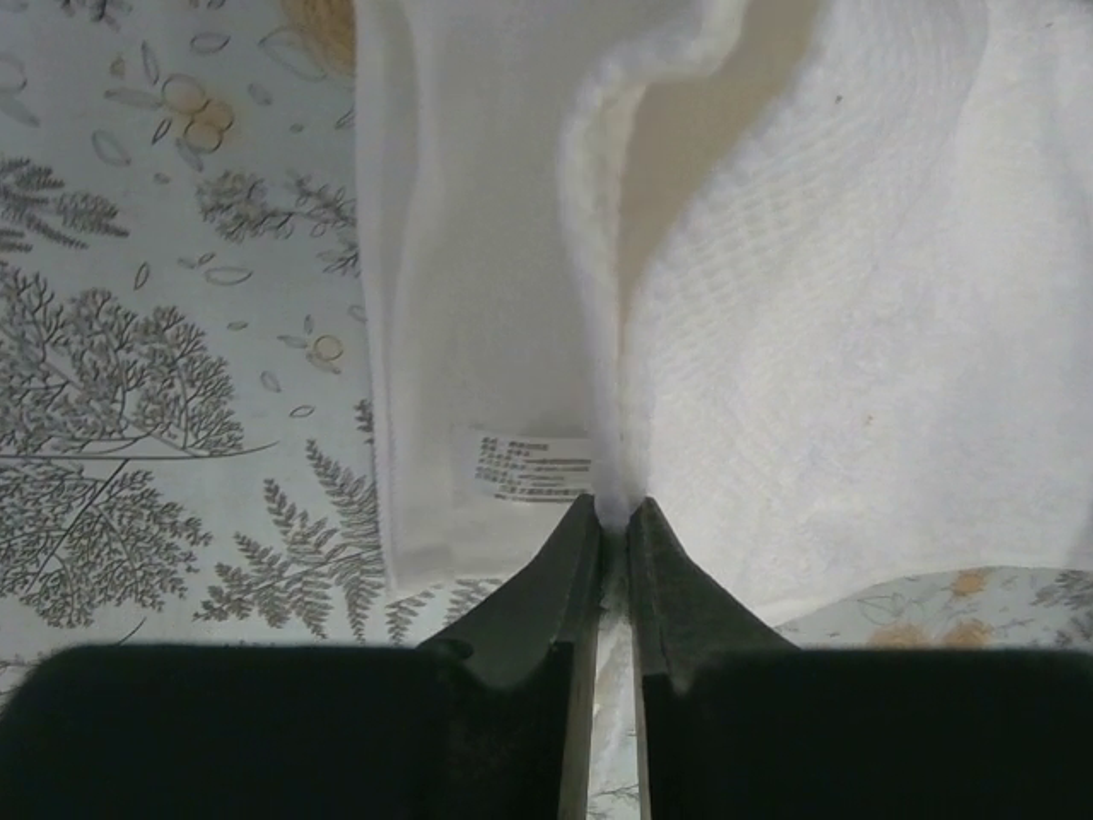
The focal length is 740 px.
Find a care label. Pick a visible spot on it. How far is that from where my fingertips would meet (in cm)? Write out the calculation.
Where the fingertips would meet: pixel (615, 514), depth ≈ 14.9 cm
Care label: pixel (521, 468), depth ≈ 24.1 cm
Ahead = object depth - fingertip depth = 24.1 - 14.9 = 9.2 cm
Right of the fingertips ≈ -3.2 cm
Down from the fingertips ≈ -0.2 cm
Total distance = sqrt(ahead^2 + right^2 + down^2) = sqrt(9.2^2 + (-3.2)^2 + (-0.2)^2) = 9.7 cm
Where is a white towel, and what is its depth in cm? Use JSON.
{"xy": [943, 342], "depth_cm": 26.6}
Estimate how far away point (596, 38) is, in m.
0.203
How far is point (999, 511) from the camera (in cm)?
31.0
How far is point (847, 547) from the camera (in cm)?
28.6
